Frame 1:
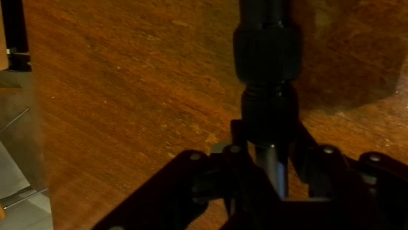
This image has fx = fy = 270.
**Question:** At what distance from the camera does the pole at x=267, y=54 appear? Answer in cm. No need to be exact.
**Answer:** 13

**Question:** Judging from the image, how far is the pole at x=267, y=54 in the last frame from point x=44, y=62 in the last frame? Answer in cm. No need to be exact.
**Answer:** 24

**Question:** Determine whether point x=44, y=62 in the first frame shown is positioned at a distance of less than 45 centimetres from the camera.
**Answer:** Yes

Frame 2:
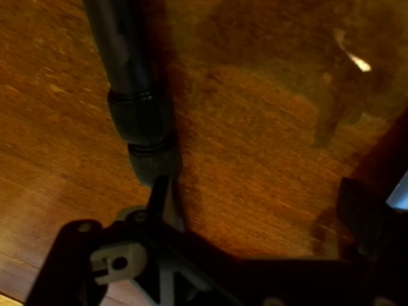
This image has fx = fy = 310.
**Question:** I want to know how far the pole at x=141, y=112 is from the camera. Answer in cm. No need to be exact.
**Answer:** 16

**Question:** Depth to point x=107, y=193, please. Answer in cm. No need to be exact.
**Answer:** 26

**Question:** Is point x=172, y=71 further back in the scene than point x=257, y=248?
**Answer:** No

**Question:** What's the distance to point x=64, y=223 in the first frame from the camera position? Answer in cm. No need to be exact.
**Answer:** 42

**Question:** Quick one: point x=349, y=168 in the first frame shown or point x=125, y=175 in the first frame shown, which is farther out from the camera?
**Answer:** point x=125, y=175 in the first frame shown

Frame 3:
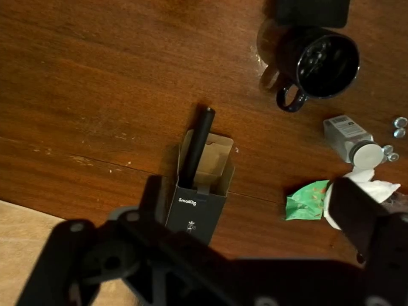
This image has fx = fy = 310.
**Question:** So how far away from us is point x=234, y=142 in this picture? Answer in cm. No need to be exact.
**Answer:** 56

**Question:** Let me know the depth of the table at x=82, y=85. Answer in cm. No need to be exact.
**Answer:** 48

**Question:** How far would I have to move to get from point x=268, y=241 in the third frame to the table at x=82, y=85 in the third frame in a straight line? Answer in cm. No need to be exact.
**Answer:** 49

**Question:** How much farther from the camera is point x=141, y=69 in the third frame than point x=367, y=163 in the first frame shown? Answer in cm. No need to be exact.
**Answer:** 37

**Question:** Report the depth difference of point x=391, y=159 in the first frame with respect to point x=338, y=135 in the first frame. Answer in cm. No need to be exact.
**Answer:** -6

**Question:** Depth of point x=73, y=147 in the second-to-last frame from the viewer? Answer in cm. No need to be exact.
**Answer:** 23

